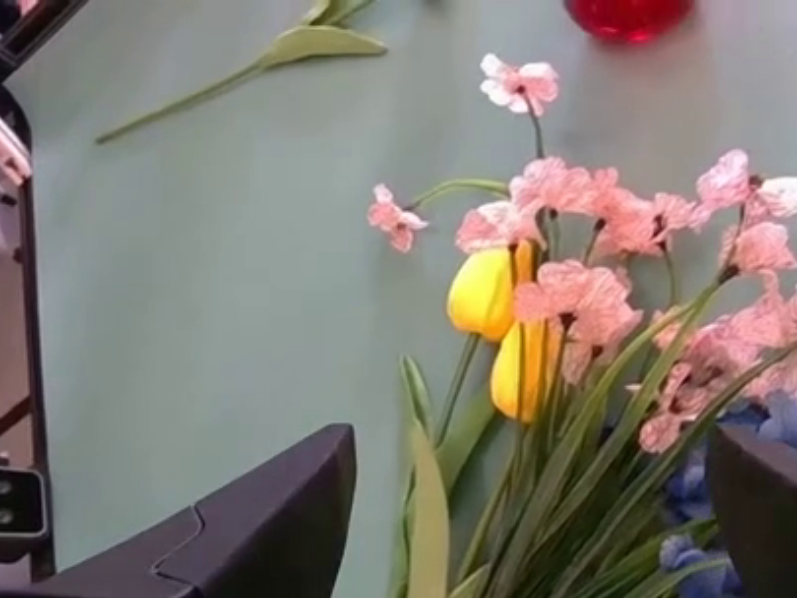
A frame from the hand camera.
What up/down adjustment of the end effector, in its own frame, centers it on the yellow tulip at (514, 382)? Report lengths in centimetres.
Shift 4 cm down.
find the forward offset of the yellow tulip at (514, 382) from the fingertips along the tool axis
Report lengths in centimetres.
12 cm ahead.
